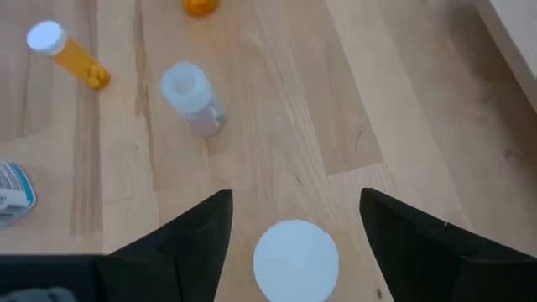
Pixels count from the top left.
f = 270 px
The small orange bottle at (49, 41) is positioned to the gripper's left.
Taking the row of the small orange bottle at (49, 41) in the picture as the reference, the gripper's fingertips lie below it.
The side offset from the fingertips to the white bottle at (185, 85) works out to 3in left.
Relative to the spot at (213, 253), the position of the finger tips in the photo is higher.
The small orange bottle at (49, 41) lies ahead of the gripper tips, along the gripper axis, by 5in.
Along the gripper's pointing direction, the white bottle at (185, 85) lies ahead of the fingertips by 4in.
